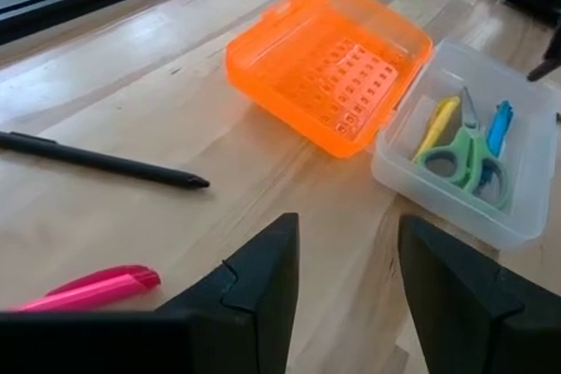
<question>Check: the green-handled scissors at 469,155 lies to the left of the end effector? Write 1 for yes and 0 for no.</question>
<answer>0</answer>
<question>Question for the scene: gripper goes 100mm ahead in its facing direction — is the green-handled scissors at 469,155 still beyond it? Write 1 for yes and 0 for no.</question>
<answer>1</answer>
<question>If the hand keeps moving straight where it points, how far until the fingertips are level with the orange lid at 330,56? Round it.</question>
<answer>32cm</answer>
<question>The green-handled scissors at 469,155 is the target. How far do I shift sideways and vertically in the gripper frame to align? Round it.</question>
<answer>right by 12cm; down by 5cm</answer>
